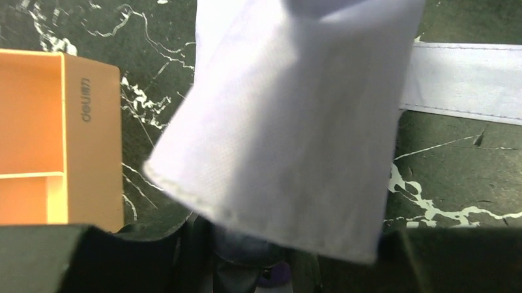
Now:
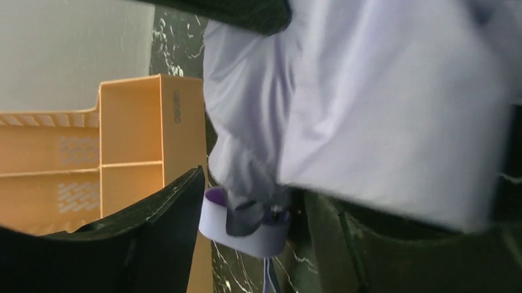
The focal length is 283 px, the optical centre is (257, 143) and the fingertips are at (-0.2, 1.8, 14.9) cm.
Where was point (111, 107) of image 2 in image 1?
out of view
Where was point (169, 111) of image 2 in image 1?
[76, 106]
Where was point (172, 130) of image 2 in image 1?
[79, 131]
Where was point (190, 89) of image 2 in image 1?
[102, 78]
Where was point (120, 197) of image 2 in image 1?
out of view
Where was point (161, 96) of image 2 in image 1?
[65, 85]
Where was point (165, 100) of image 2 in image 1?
[69, 90]
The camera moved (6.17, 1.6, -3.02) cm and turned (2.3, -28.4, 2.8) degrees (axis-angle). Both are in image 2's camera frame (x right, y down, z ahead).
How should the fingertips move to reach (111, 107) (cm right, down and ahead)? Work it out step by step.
Match in image 1: out of view, so can't triangulate
Depth by eye ≈ 28.8 cm
Right of the camera = (x - centre x) * depth / focal length = (111 - 257) * 28.8 / 283 = -14.9 cm
Down from the camera = (y - centre y) * depth / focal length = (107 - 143) * 28.8 / 283 = -3.7 cm
From the fingertips = (right, down, depth) - fingertips = (-14.9, -3.7, 28.8) - (-0.2, 1.8, 14.9) = (-14.7, -5.5, 13.9) cm
Is that point where the fingertips would close? no
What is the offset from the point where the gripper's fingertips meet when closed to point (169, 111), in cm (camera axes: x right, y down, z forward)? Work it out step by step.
Match in image 1: (76, 106)
Lens distortion: small
Without the rotation = (76, 106) rotated by (-2.3, 28.4, -2.8) degrees = (235, 127)
Parallax in x = 235 - 169 = 66 px
Pixels from centre = 235 - 257 = -22 px
Depth = (focal length * move right - pixels from centre * move ahead) / parallax = (283 * 6.17 - (-22) * (-3.02)) / 66 = (1746.11 - 66.44) / 66 = 1679.67 / 66 = 25.4 cm
Right of the camera = (x - centre x) * depth / focal length = (169 - 257) * 25.4 / 283 = -7.9 cm
Down from the camera = (y - centre y) * depth / focal length = (111 - 143) * 25.4 / 283 = -2.9 cm
From the fingertips = (right, down, depth) - fingertips = (-7.9, -2.9, 25.4) - (-0.2, 1.8, 14.9) = (-7.7, -4.7, 10.5) cm
Is that point where the fingertips would close? no
